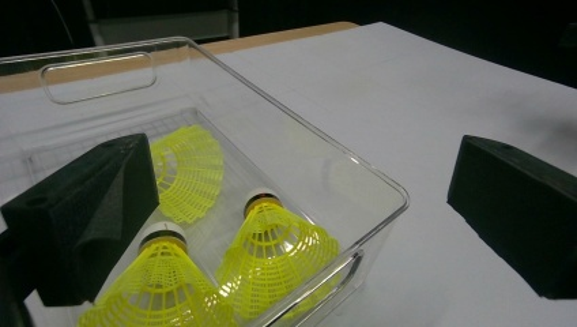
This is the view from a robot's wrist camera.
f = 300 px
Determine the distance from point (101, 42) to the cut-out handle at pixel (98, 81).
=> 1.409 metres
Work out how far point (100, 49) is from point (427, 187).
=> 0.304 metres
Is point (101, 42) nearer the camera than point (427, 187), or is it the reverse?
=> point (427, 187)
